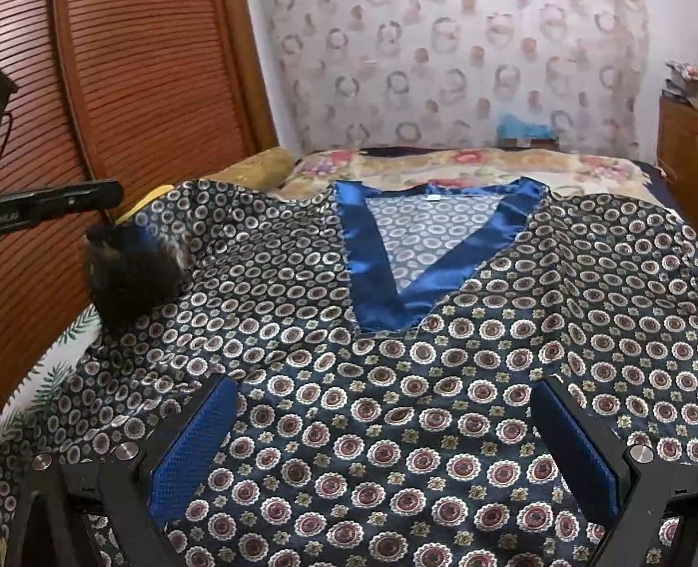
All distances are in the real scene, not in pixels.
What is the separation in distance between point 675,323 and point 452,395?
0.161 metres

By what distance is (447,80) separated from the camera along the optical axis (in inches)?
65.66

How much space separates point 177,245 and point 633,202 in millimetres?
453

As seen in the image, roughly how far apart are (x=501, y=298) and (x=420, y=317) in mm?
56

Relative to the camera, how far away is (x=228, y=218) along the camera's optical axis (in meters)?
0.382

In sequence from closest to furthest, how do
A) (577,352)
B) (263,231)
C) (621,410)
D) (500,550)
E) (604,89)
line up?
(500,550) → (621,410) → (577,352) → (263,231) → (604,89)

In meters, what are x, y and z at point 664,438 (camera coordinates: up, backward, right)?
(-0.081, -0.110, 0.154)

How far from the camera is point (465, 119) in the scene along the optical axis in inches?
69.30

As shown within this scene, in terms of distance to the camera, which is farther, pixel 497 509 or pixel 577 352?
pixel 577 352

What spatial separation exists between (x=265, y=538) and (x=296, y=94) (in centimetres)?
231.7

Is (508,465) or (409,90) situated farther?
(409,90)

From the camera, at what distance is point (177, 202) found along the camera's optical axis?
35.0 centimetres

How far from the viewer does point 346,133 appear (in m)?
2.072

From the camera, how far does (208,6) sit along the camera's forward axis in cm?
91.9

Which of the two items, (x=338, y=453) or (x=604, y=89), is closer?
(x=338, y=453)

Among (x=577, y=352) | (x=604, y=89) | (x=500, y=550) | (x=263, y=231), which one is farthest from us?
(x=604, y=89)

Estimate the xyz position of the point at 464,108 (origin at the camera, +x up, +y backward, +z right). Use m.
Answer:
(0.982, -1.730, 0.630)

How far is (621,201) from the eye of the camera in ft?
0.830

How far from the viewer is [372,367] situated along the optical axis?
0.674 feet

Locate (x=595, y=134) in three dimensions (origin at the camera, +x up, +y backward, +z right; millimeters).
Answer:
(828, -1468, 1339)

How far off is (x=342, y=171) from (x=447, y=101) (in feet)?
3.008

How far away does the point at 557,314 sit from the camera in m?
0.189

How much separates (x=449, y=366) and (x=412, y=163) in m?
1.216
